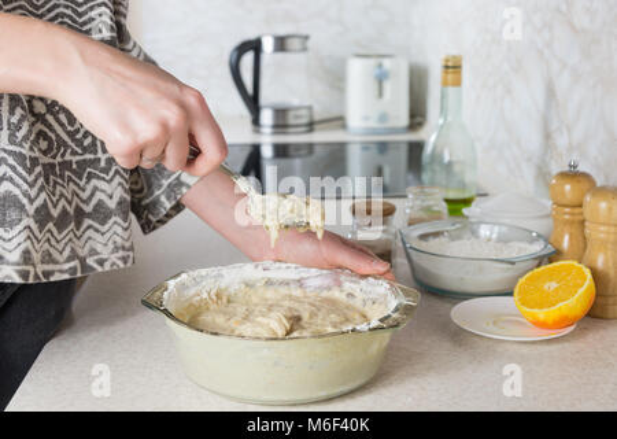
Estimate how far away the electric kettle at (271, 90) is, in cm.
246.1
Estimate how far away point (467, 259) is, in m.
1.021
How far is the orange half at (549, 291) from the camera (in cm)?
91.5
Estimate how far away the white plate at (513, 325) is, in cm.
93.8
